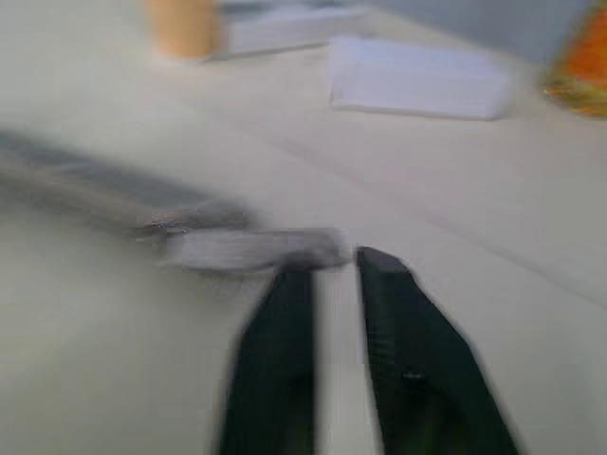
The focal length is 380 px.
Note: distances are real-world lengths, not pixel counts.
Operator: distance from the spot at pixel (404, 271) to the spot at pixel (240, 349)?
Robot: Approximately 0.037 meters
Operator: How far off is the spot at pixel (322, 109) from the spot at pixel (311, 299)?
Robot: Approximately 0.308 meters
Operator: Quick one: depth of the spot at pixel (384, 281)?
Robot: Approximately 0.076 meters
